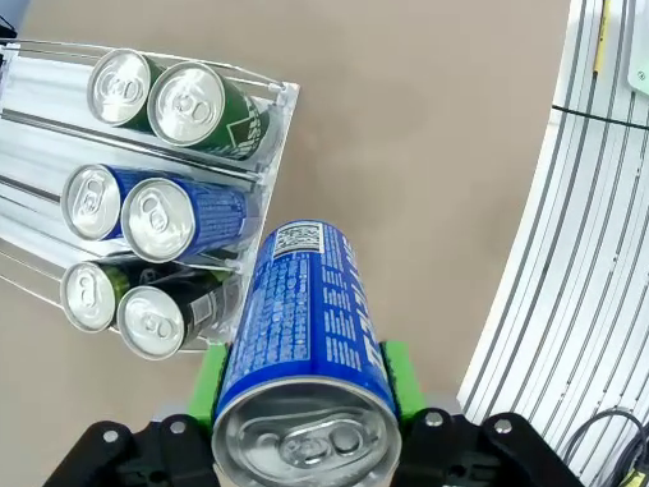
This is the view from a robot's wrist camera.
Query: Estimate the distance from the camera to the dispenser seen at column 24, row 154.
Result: About 0.435 m.
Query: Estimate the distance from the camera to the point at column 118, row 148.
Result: About 0.414 m.
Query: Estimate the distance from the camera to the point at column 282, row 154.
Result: About 0.397 m.
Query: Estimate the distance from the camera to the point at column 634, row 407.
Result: About 0.494 m.
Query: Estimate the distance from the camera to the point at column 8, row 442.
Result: About 0.489 m.
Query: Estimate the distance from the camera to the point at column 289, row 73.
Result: About 0.389 m.
